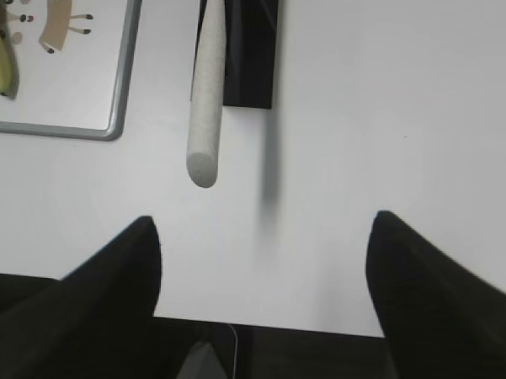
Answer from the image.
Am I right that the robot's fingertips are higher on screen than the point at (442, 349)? yes
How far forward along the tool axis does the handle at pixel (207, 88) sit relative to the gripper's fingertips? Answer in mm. 143 mm
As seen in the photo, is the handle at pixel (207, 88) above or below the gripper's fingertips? above
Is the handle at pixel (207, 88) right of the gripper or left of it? left
